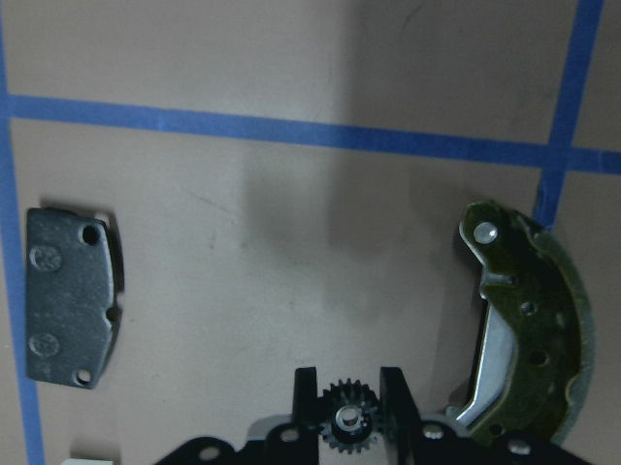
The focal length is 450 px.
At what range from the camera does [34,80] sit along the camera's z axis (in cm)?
19.0

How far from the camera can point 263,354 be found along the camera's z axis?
22.5 centimetres

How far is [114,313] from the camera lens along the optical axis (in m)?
0.216

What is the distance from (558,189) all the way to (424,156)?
0.061 metres

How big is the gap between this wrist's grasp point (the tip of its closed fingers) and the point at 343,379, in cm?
7.0

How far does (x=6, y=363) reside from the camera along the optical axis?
0.763 ft

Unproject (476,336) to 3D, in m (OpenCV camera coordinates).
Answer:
(0.079, 0.050, 0.218)

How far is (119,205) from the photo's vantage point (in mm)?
205

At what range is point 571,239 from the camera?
204mm

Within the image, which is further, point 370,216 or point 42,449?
point 42,449

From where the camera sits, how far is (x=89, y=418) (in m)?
0.240

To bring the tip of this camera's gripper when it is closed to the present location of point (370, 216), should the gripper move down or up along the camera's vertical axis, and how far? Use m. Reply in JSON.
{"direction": "up", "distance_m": 0.066}

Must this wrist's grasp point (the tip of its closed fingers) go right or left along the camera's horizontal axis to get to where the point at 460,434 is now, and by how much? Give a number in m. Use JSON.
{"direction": "right", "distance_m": 0.025}

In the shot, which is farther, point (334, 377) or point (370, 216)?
point (334, 377)

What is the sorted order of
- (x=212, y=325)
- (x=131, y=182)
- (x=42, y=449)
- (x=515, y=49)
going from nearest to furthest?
(x=515, y=49), (x=131, y=182), (x=212, y=325), (x=42, y=449)

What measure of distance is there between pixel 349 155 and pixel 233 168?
5.1cm

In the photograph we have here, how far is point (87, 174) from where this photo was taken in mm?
201

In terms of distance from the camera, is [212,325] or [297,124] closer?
[297,124]

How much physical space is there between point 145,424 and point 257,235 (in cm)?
12.5

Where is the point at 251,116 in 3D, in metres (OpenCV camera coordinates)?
(-0.026, -0.050, 0.191)

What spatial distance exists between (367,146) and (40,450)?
24.2 cm

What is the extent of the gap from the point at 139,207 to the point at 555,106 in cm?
18.6

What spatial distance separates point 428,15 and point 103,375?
0.228 metres

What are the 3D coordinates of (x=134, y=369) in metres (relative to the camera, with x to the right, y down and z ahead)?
(-0.092, 0.069, 0.231)

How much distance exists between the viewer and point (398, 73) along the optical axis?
18.5 cm

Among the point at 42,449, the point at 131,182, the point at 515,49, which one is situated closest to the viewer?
the point at 515,49

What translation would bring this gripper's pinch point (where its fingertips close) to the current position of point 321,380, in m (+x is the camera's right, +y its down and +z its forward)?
(-0.008, 0.017, 0.069)
